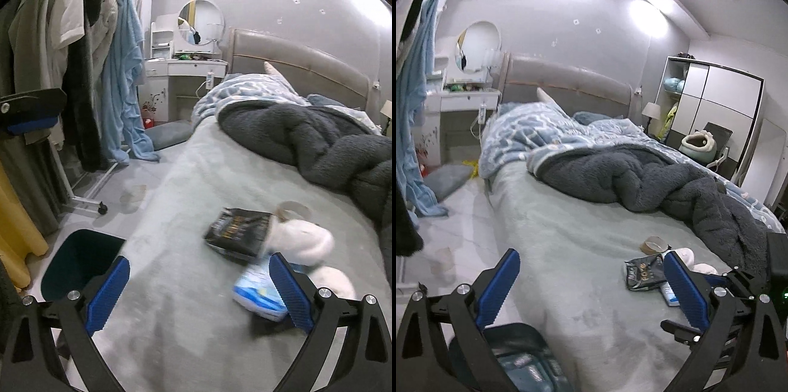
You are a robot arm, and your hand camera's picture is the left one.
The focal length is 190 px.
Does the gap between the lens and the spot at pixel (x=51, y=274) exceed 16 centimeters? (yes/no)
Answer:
yes
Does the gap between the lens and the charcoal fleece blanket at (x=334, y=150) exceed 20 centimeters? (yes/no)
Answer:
yes
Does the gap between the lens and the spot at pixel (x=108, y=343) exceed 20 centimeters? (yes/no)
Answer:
no
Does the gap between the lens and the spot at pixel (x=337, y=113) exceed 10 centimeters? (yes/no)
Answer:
yes
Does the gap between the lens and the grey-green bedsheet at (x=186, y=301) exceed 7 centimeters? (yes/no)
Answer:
yes
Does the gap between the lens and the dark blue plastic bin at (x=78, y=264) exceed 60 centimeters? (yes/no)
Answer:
no
